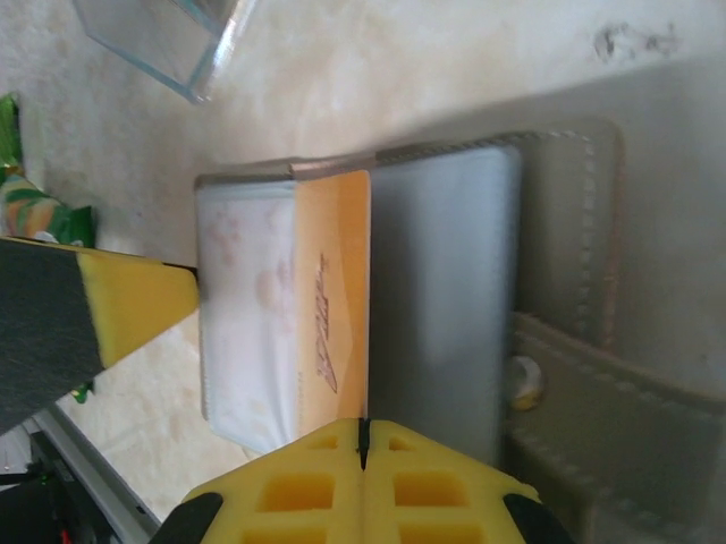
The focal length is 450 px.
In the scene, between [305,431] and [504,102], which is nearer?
[504,102]

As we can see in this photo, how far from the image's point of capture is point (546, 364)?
9.2 cm

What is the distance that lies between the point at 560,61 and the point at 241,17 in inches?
4.86

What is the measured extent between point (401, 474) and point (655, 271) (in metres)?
0.06

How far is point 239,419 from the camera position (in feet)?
0.53

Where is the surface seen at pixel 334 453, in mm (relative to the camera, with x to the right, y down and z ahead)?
(-5, 30, 76)

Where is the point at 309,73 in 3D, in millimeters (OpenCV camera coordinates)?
(-17, -65, 141)

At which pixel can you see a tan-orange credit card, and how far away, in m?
[335, 295], 0.109 m

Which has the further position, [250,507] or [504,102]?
[504,102]

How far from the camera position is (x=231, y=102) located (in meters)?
0.17

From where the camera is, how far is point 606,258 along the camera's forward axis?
0.288ft

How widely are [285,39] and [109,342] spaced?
4.41 inches

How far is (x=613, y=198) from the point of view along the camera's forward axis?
8.6cm

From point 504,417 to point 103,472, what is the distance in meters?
0.37

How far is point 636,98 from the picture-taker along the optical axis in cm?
8.2

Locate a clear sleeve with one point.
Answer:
[244, 317]

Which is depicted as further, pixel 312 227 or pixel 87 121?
pixel 87 121

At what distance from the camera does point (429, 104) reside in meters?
0.11

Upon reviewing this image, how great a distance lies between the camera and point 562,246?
0.306 feet
